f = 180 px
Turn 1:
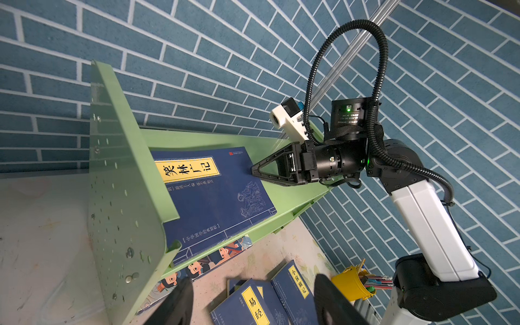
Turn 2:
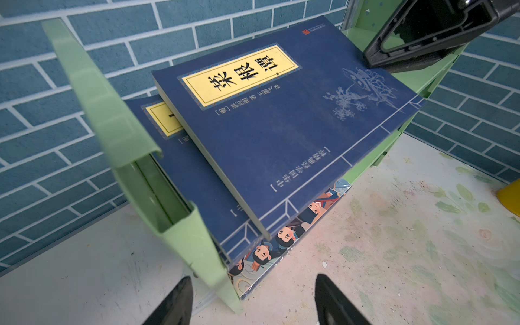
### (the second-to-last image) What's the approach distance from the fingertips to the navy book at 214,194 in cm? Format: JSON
{"value_cm": 15.3}

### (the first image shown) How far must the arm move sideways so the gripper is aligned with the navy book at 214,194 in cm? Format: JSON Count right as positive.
{"right_cm": -5.1}

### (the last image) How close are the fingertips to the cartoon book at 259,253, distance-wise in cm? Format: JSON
{"value_cm": 15.0}

